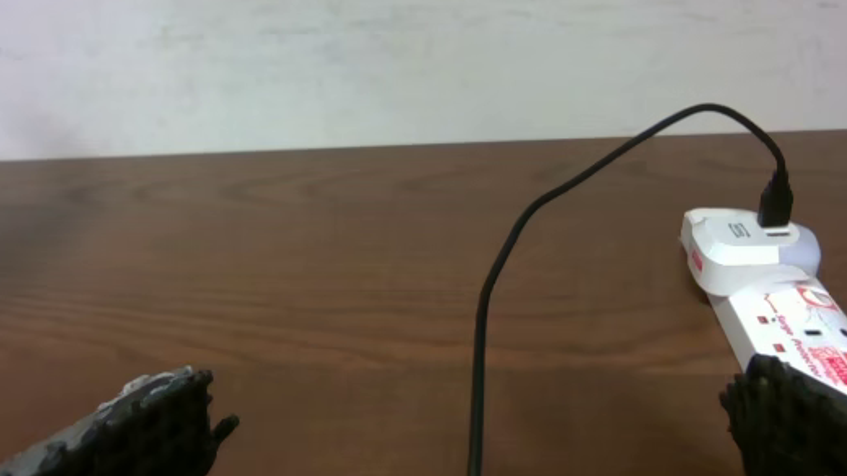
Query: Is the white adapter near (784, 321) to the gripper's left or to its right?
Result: right
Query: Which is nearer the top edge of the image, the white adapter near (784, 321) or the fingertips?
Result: the white adapter near (784, 321)
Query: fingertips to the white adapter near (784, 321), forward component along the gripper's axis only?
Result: 173 millimeters
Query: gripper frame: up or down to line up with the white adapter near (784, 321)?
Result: down
